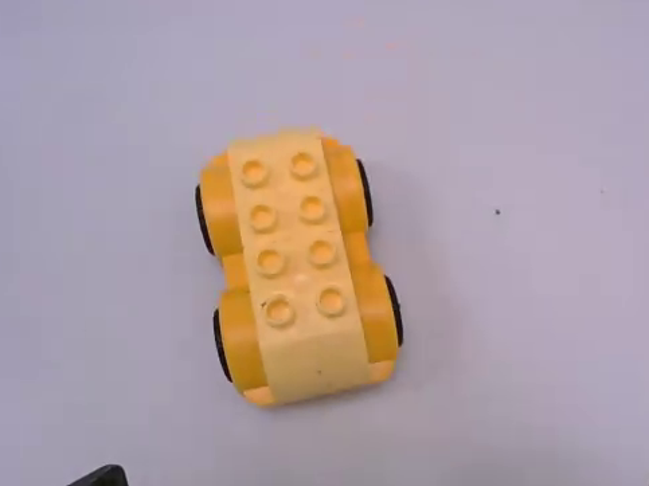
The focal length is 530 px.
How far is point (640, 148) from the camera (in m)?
0.23
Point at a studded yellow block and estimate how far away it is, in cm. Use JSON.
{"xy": [307, 321], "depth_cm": 15.7}
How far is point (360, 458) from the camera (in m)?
0.18
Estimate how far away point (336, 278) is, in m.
0.16
